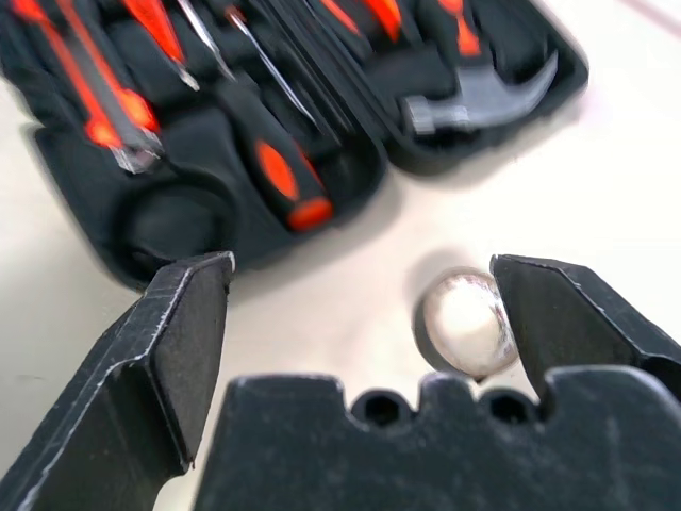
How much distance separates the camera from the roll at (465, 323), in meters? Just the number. 0.186
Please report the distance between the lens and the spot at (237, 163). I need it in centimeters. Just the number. 19.3
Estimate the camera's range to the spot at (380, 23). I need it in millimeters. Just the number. 243
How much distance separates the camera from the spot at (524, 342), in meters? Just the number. 0.092
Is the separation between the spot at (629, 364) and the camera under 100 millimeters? yep
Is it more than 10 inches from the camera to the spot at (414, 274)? nope
